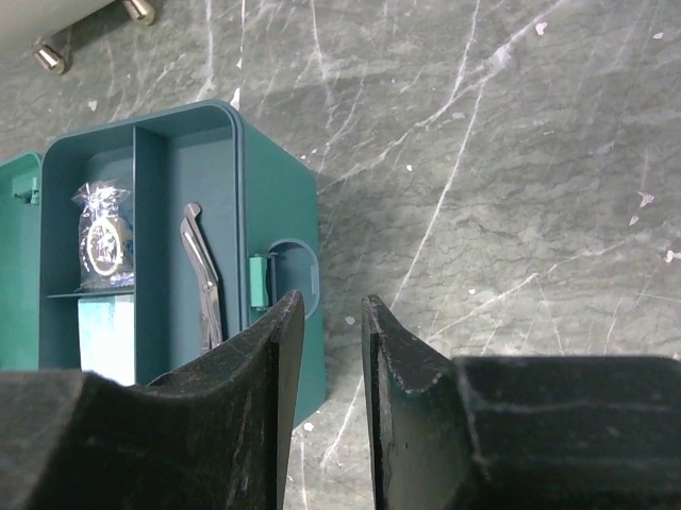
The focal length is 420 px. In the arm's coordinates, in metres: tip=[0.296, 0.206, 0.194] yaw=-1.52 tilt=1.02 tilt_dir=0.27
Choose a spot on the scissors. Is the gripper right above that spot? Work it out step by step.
Scissors: at (193, 238)
Where the gripper would land: (423, 295)
Error right in the picture ~ -0.126 m
Error up in the picture ~ 0.035 m
Picture right, in the arm's axes = (cos(yaw), sin(yaw)) = (cos(-1.52), sin(-1.52)) = (0.051, -0.999)
Picture up, in the arm's axes = (-sin(yaw), cos(yaw)) = (0.999, 0.051)
Move = error right * picture right + error up * picture up = -0.126 * (0.051, -0.999) + 0.035 * (0.999, 0.051) = (0.029, 0.128) m
New position = tip + move = (0.296, 0.206) + (0.029, 0.128) = (0.325, 0.334) m
Length of the move = sqrt(0.029**2 + 0.128**2) = 0.131 m
Lined up (within 0.02 m)? 0.131 >= 0.02, so no
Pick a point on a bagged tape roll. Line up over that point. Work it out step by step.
Bagged tape roll: at (110, 233)
Where the gripper would land: (423, 295)
Error right in the picture ~ -0.176 m
Error up in the picture ~ 0.038 m
Picture right, in the arm's axes = (cos(yaw), sin(yaw)) = (cos(-1.52), sin(-1.52)) = (0.051, -0.999)
Picture up, in the arm's axes = (-sin(yaw), cos(yaw)) = (0.999, 0.051)
Move = error right * picture right + error up * picture up = -0.176 * (0.051, -0.999) + 0.038 * (0.999, 0.051) = (0.029, 0.178) m
New position = tip + move = (0.296, 0.206) + (0.029, 0.178) = (0.325, 0.384) m
Length of the move = sqrt(0.029**2 + 0.178**2) = 0.180 m
Already lined up (within 0.02 m)? 0.180 >= 0.02, so no
